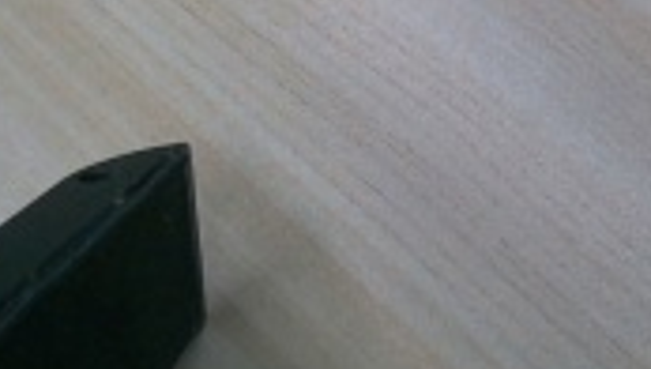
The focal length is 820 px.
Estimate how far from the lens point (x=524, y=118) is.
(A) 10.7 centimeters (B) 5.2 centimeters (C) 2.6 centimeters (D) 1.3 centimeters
A
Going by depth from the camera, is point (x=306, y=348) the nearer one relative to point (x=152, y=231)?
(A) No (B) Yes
A
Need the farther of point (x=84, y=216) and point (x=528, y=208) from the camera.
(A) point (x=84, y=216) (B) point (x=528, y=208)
B
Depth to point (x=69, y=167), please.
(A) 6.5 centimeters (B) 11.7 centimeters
B
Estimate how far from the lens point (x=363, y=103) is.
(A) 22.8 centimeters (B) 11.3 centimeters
B
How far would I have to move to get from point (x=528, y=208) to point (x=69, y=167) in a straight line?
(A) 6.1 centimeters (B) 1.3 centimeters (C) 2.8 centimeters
A
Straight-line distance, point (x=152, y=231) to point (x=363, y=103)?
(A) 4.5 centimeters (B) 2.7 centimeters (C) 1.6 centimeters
A
